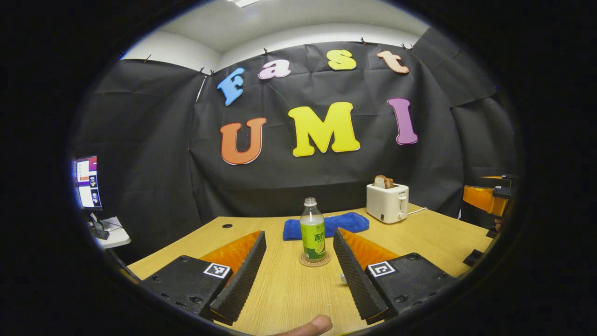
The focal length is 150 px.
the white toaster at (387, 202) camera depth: 0.47 m
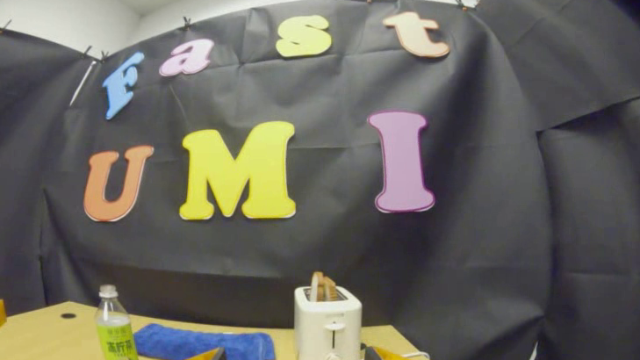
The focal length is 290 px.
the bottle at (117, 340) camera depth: 0.29 m
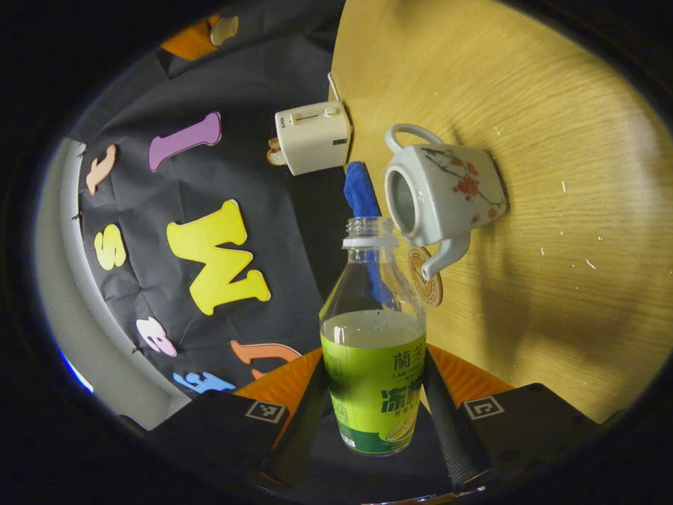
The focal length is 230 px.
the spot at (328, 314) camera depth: 0.11 m
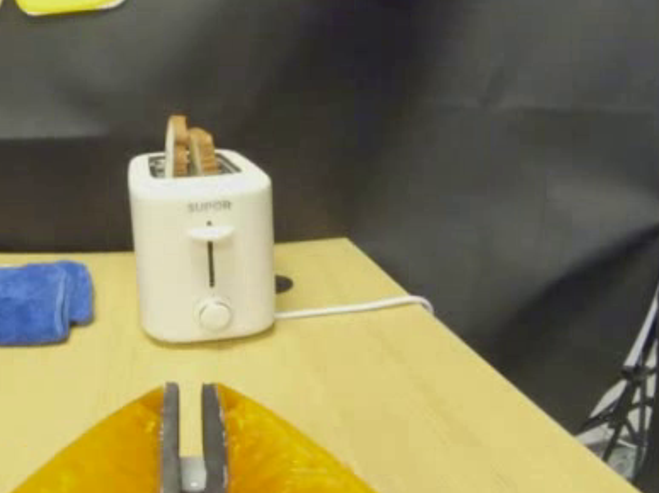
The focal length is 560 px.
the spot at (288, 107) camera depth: 0.66 m
